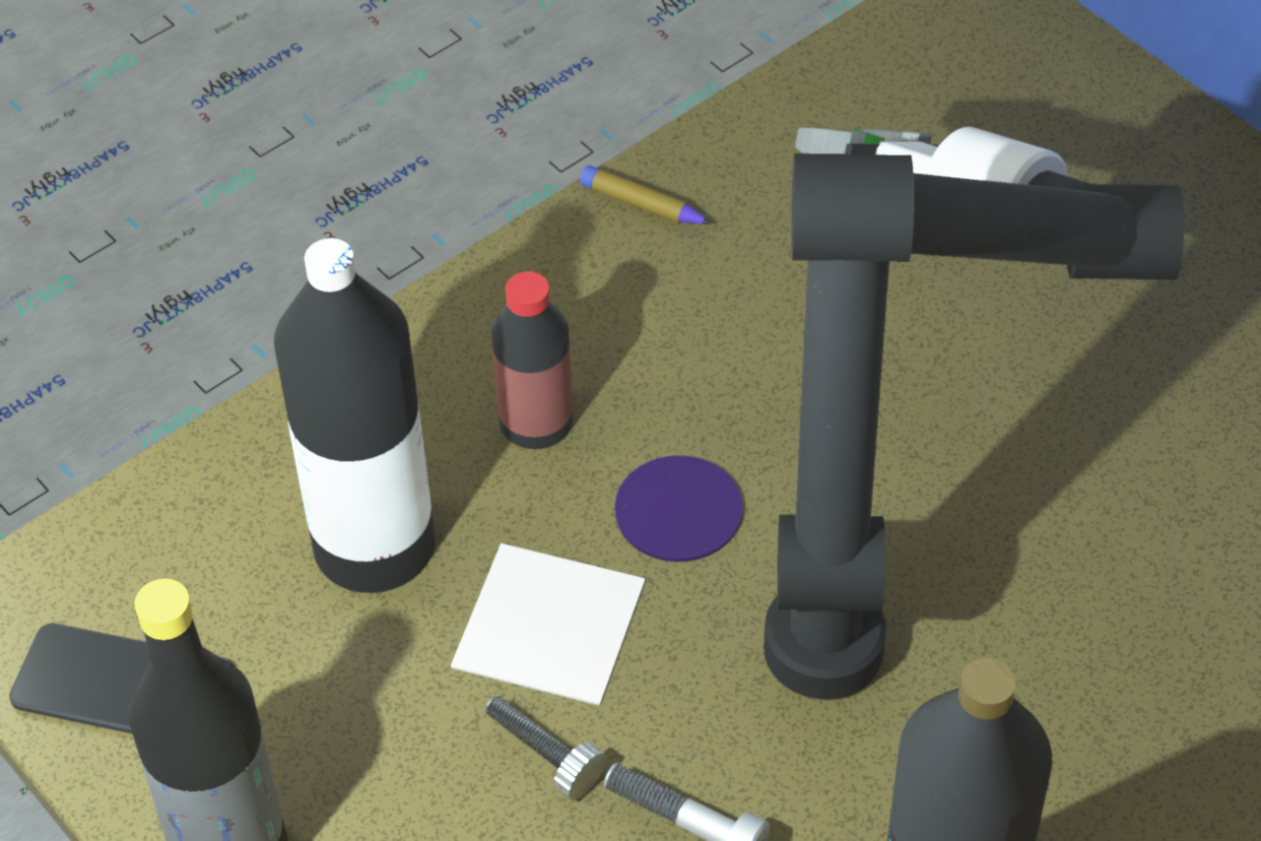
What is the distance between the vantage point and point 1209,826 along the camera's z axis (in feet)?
5.750

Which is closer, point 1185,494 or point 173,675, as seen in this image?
point 173,675

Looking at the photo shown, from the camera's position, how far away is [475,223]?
2909 millimetres

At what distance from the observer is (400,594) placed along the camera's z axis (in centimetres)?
187.6

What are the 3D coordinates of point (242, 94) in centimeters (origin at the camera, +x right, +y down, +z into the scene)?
(-44.5, -37.5, 303.6)

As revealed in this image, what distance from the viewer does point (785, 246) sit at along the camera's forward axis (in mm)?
2072

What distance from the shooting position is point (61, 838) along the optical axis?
96.29 inches

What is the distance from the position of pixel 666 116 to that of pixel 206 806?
60.21 inches

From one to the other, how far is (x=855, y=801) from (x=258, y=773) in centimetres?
40.4

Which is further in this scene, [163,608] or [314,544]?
[314,544]

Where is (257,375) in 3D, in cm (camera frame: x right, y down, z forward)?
(-39.2, -4.7, 278.0)

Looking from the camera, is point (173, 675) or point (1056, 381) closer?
point (173, 675)

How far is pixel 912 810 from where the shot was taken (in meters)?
1.524

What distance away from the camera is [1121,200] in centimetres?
173.1

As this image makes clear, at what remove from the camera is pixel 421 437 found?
1.802 meters

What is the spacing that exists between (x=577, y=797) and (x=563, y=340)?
329 mm

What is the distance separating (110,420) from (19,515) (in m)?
0.143
